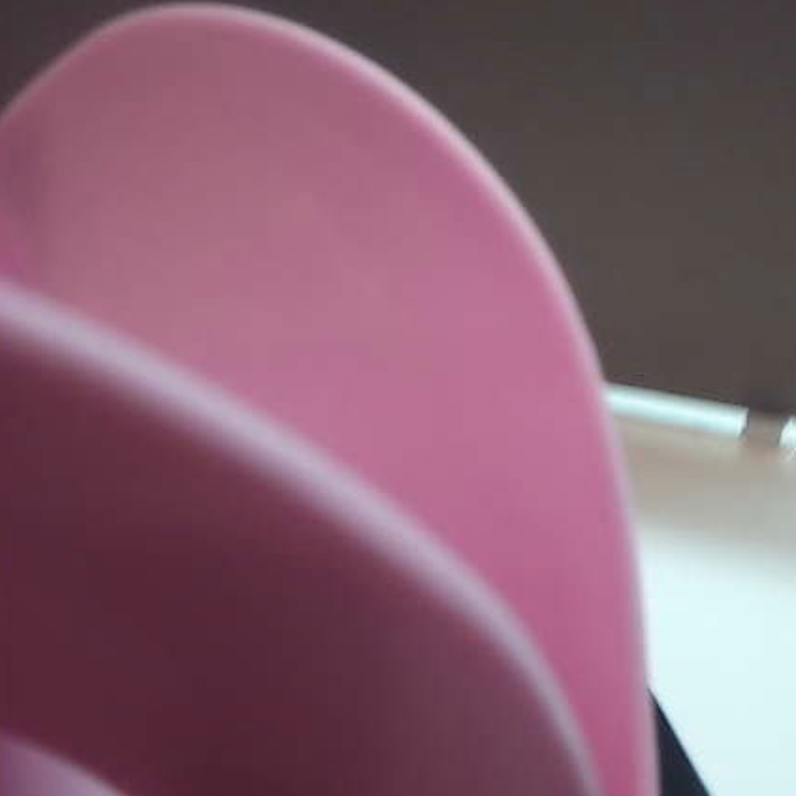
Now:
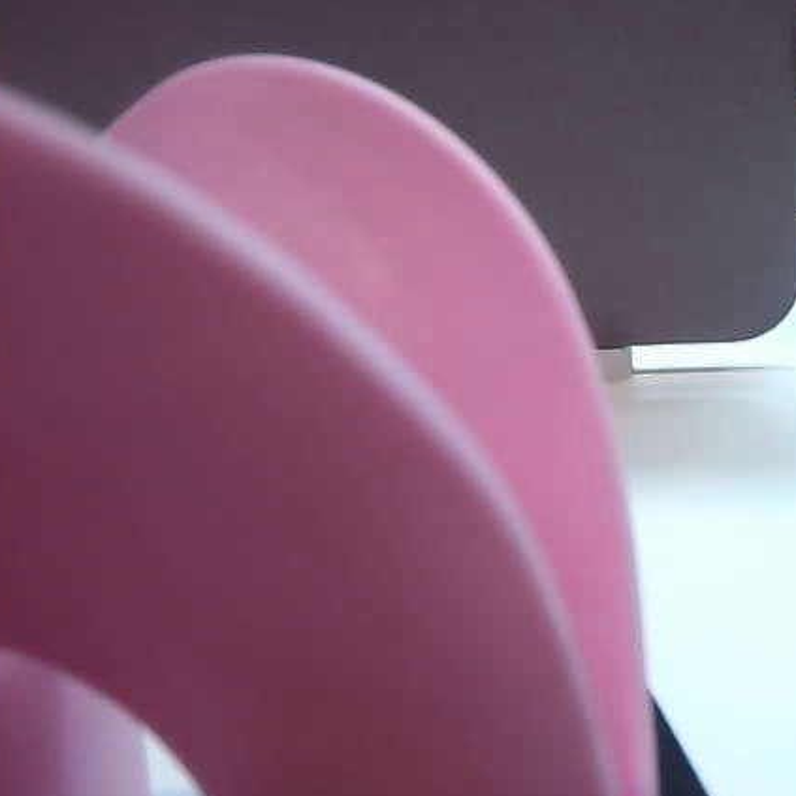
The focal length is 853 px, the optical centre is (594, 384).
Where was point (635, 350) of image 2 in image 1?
[790, 421]
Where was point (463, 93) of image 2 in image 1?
[684, 162]
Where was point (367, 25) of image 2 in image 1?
[612, 88]
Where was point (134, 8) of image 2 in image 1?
[410, 38]
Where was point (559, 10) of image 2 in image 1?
[793, 104]
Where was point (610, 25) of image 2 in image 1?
out of view
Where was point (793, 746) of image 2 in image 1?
out of view
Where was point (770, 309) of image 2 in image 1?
out of view
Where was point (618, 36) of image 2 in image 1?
out of view
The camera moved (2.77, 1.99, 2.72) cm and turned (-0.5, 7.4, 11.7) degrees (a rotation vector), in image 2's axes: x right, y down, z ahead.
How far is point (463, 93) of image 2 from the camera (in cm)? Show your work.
In image 1: (684, 162)
Lens distortion: small
Corrected for the turn = (684, 162) rotated by (0.5, -7.4, -11.7) degrees = (527, 152)
Parallax in x = 527 - 463 = 64 px
Pixels from centre = 527 - 594 = -67 px
Depth = (focal length * move right - pixels from centre * move ahead) / parallax = (853 * 2.77 - (-67) * 2.72) / 64 = (2362.81 - (-182.24)) / 64 = 2545.05 / 64 = 39.8 cm
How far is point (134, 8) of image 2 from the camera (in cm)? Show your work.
In image 1: (410, 38)
Lens distortion: small
Corrected for the turn = (410, 38) rotated by (0.5, -7.4, -11.7) degrees = (219, 72)
Parallax in x = 219 - 134 = 85 px
Pixels from centre = 219 - 594 = -375 px
Depth = (focal length * move right - pixels from centre * move ahead) / parallax = (853 * 2.77 - (-375) * 2.72) / 85 = (2362.81 - (-1020)) / 85 = 3382.81 / 85 = 39.8 cm
